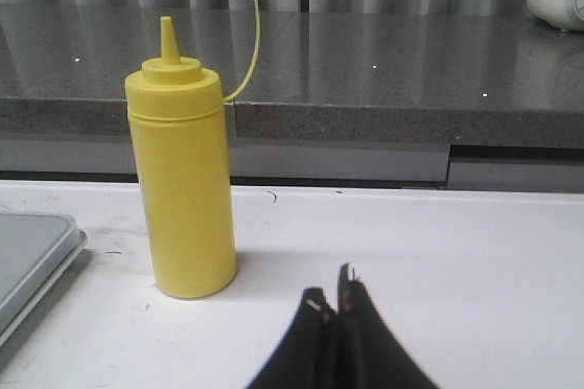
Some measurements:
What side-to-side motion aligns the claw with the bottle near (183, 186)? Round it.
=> 10 centimetres to the left
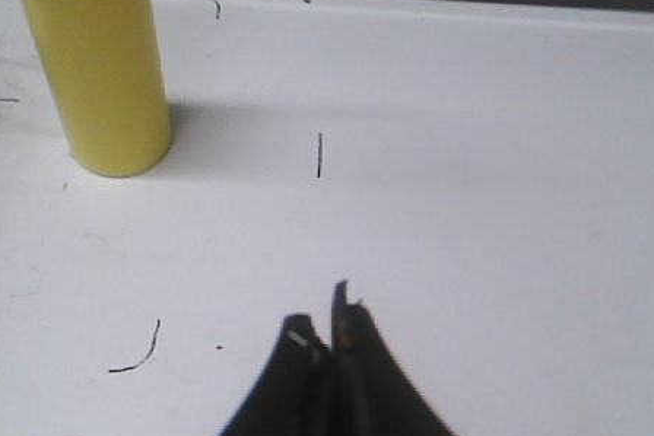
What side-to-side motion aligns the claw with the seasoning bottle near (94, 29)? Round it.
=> 11 centimetres to the left
